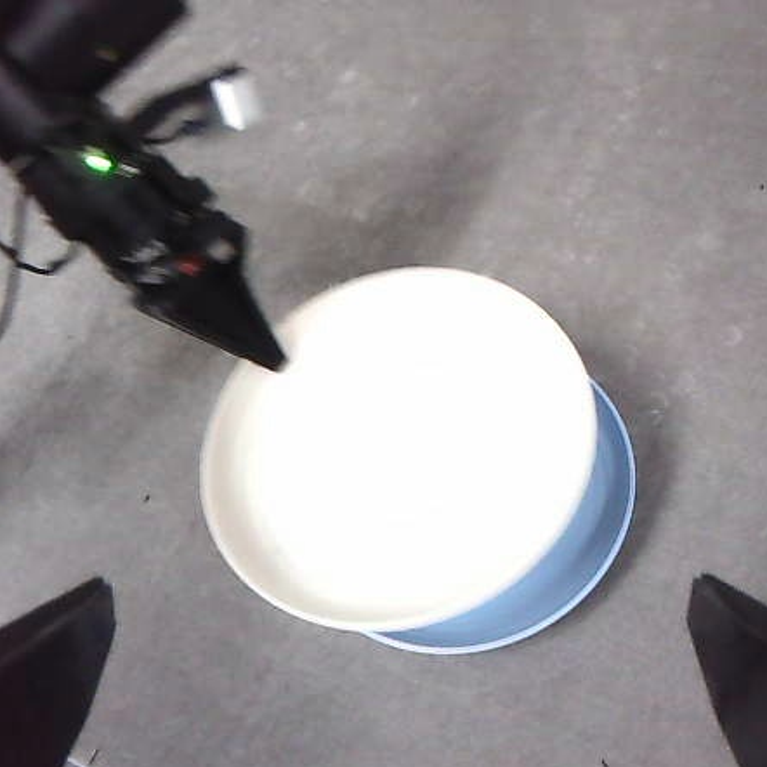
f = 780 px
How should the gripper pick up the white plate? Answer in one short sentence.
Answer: Pinch it by its raised rim and lift it slowly, keeping it level.
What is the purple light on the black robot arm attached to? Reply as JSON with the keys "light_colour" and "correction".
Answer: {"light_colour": "green", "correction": "The glowing light on the black robot arm is green, not purple."}
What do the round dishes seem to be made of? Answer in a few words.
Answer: Probably smooth plastic
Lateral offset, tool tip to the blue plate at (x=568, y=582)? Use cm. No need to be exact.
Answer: right: 9
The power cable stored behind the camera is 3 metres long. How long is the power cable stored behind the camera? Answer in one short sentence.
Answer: The power cable is 3 metres long.
